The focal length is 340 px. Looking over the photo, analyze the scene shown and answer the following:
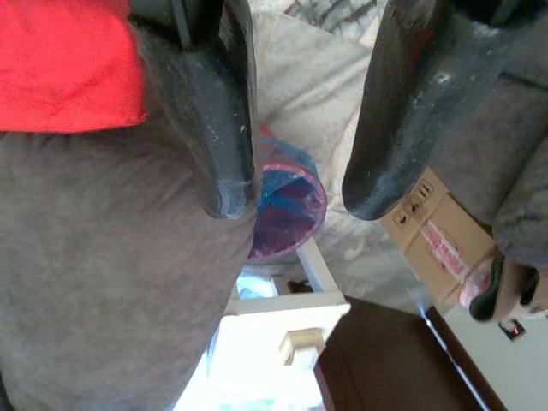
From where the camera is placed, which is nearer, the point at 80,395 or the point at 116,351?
the point at 116,351

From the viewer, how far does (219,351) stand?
34.62 inches

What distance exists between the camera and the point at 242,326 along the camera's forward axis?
834mm

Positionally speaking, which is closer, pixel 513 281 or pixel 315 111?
pixel 513 281

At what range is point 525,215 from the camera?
0.512 m

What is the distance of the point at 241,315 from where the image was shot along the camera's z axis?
2.661 ft

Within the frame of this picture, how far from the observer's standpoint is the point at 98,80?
248mm

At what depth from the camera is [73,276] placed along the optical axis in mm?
304

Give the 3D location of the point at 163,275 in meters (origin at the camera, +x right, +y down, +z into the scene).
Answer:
(-0.107, 0.062, 0.318)

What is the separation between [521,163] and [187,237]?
0.552 metres

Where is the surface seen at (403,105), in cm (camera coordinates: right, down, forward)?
(2.3, -1.8, 6.0)

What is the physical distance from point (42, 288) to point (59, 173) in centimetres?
11.9

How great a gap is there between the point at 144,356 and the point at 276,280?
0.953 metres

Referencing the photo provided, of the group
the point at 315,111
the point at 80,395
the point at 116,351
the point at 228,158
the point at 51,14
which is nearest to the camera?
the point at 228,158

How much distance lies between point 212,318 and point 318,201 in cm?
40.6

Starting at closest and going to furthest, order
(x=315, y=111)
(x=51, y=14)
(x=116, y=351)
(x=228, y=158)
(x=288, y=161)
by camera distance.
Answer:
(x=228, y=158) → (x=51, y=14) → (x=116, y=351) → (x=288, y=161) → (x=315, y=111)

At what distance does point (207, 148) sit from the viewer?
0.065 m

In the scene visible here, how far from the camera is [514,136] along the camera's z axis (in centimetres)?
57.1

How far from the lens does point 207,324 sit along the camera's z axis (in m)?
0.410

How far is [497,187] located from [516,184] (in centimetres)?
4.9

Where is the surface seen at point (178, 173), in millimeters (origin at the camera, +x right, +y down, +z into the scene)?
(-89, -33, 308)

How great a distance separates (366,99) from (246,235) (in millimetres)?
267

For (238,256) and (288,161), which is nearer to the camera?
(238,256)
